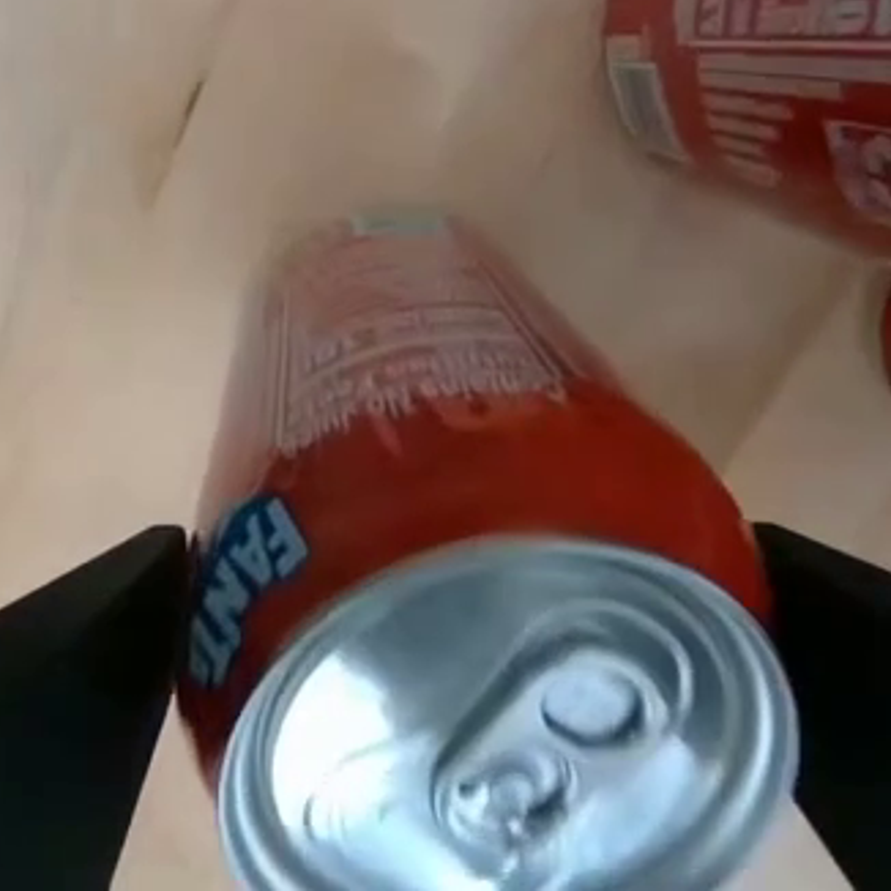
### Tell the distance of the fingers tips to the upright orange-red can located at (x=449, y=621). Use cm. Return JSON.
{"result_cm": 3.9}

